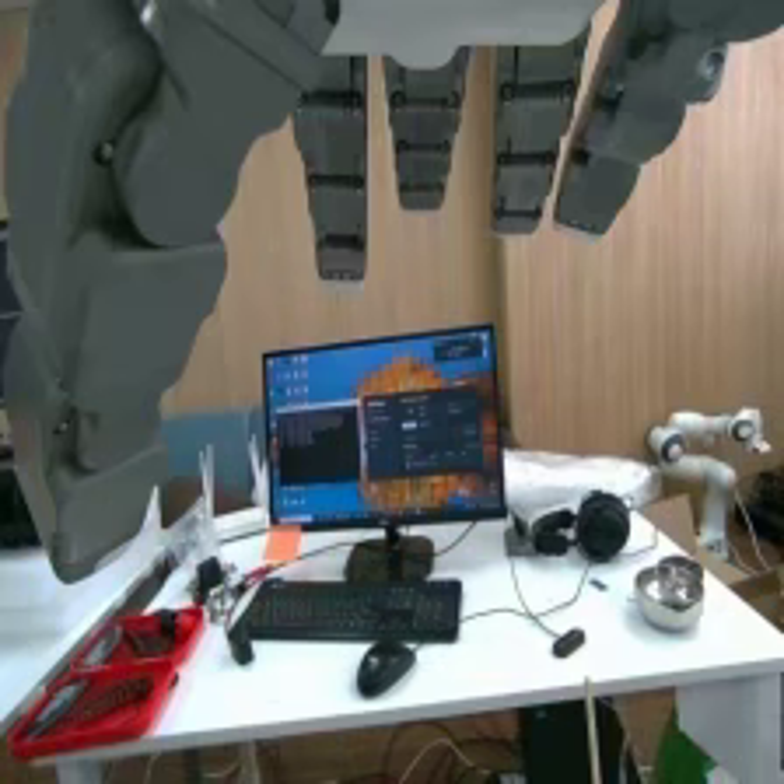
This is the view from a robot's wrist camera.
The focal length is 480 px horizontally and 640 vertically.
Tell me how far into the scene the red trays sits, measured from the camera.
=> 74.8 cm
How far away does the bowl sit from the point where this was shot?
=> 80.4 cm
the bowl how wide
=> 10.6 cm
